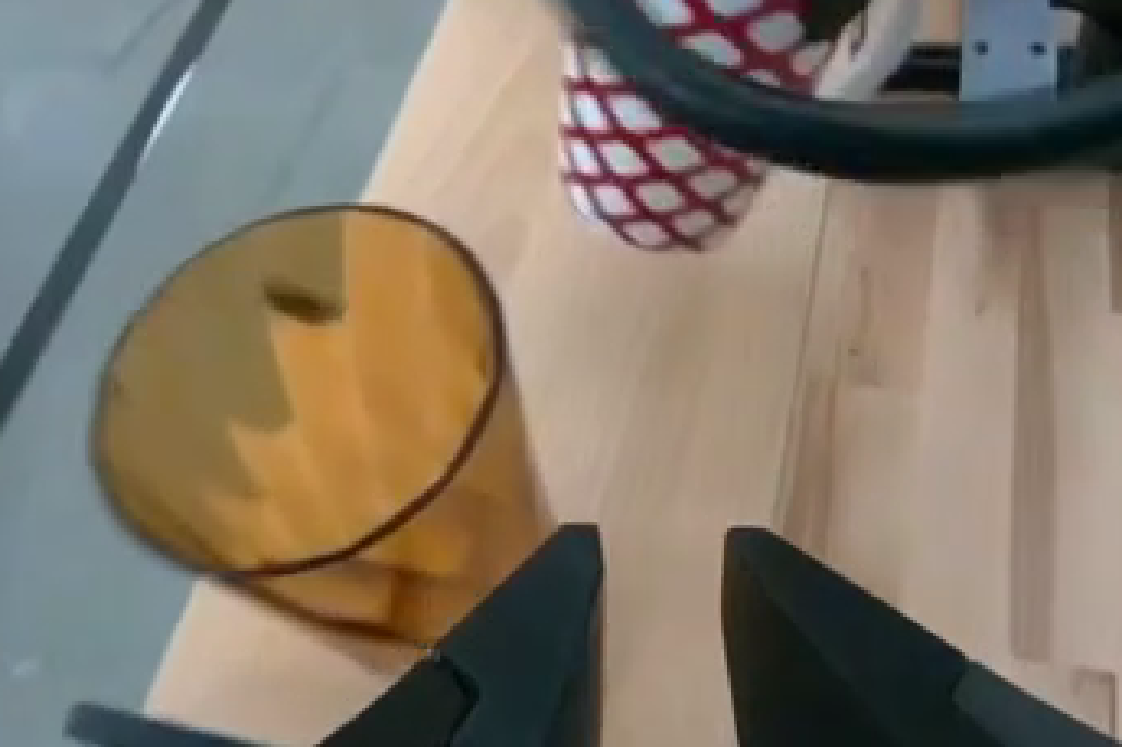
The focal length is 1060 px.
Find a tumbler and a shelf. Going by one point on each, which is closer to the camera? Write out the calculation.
Tumbler: at (314, 425), depth ≈ 26.1 cm
Shelf: at (1081, 442), depth ≈ 49.6 cm
Depths: 26.1 < 49.6
Closer: tumbler
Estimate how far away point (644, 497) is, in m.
0.362
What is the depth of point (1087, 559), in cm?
46.7
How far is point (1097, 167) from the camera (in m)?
0.574
